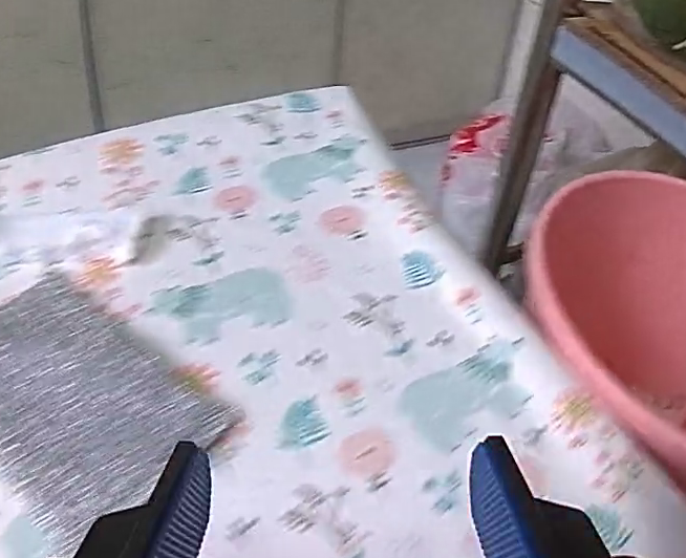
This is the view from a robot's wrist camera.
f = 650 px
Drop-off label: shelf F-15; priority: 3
Is it more than 5 inches from the camera to the patterned table located at (x=349, y=315)?
Answer: yes
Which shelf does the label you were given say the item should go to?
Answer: The label says it should go to shelf F-15.
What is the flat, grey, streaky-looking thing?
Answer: It looks like a piece of grey cloth.
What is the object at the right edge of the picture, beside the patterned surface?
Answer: A pink basin or tub.
How far away does the point at (x=621, y=429) sit from the point where this was shot?
Answer: 10.0 inches
I'd like the distance from the camera to the grey cloth located at (x=77, y=398).
Answer: 9.6 inches
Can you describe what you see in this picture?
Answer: A white surface printed with animals and flowers has a grey cloth and a white item on it, with a round pink container and a metal-framed stand to the right and two gripper fingers at the bottom.
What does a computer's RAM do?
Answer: RAM temporarily holds the data and programs a computer is currently using.
